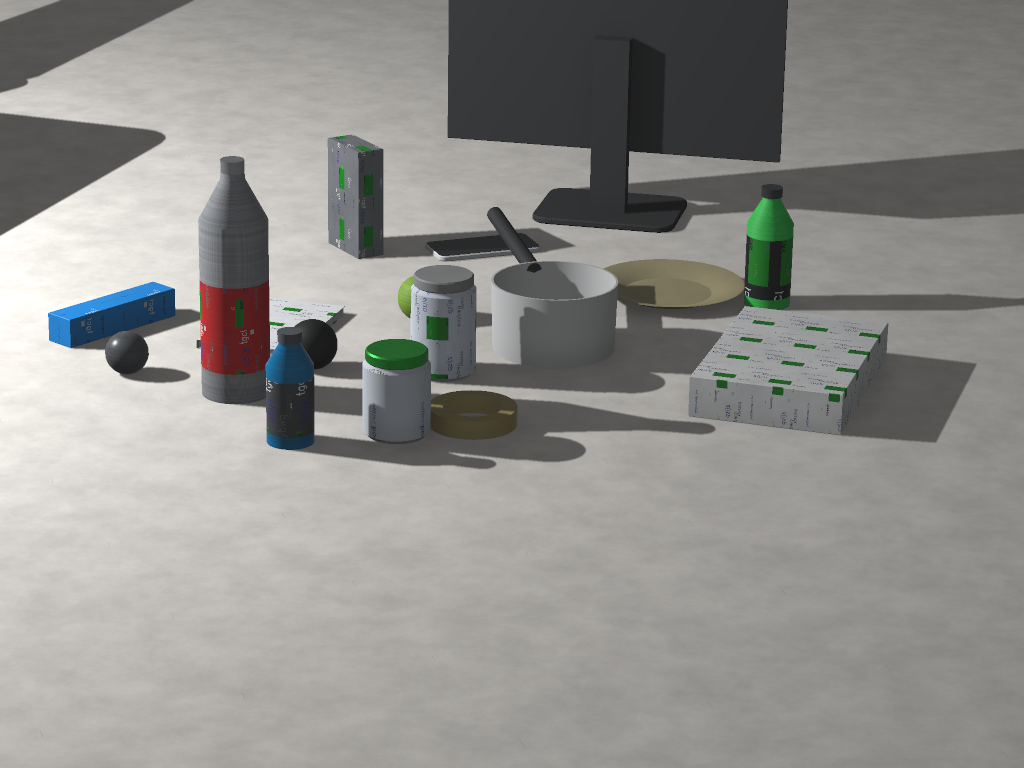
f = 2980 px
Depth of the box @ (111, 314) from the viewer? 13.2 ft, roughly.
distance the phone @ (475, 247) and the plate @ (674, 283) Roughly 1.1 ft.
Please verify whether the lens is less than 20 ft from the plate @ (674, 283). yep
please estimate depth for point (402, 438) 12.0 ft or so.
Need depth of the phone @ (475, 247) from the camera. It's roughly 14.5 ft from the lens.
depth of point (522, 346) It's about 13.0 ft away.
